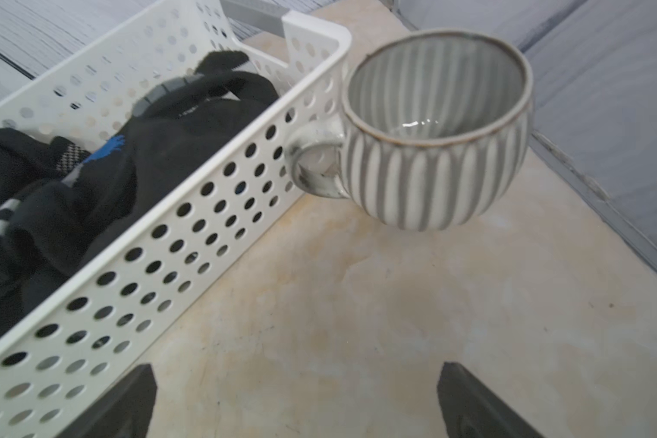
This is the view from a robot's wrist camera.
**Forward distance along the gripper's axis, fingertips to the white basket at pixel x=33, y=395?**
1.8 cm

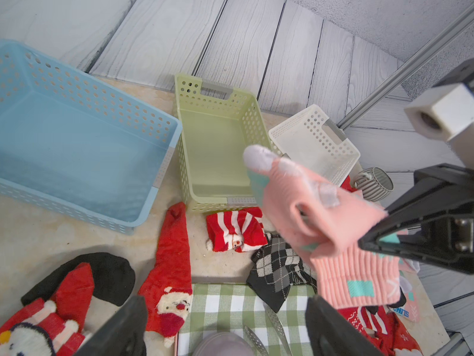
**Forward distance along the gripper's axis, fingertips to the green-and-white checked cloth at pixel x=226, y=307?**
15.4 cm

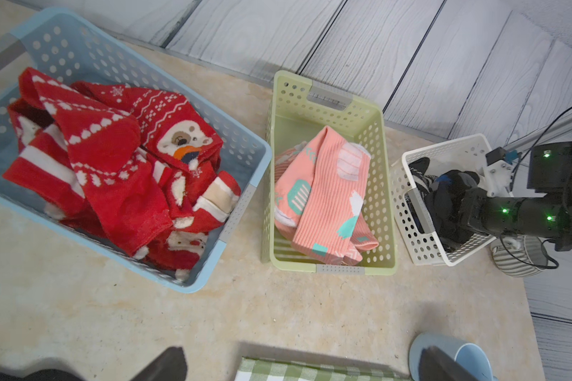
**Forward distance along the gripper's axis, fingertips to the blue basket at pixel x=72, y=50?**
30.8 cm

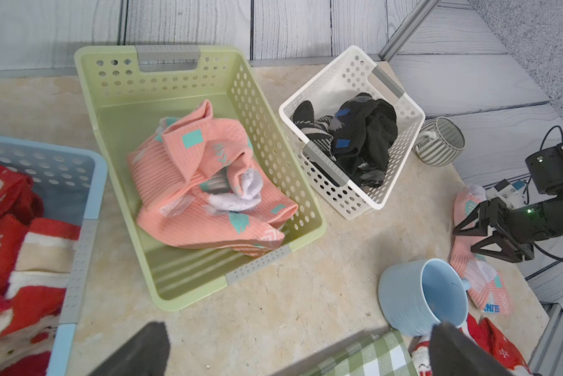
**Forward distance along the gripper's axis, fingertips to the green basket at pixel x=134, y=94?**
32.4 cm

